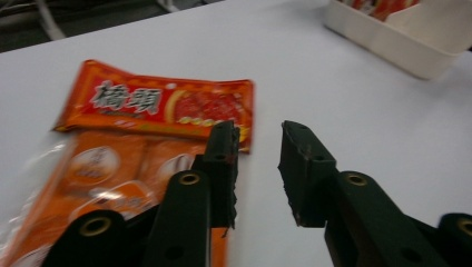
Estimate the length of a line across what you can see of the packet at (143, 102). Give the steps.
Real span ≈ 18.5 cm
Endpoints: (71, 95), (252, 115)
Span in the image = √((252 - 71)² + (115 - 95)²) = 182 px
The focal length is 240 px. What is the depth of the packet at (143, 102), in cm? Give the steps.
Depth = focal length × real span / span in the image = 240 × 18.5 / 182 = 24.4 cm
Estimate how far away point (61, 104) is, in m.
0.251
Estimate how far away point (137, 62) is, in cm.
31.3
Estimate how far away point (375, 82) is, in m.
0.359
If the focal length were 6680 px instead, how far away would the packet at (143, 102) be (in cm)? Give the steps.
Depth = focal length × real span / span in the image = 6680 × 18.5 / 182 = 679.0 cm
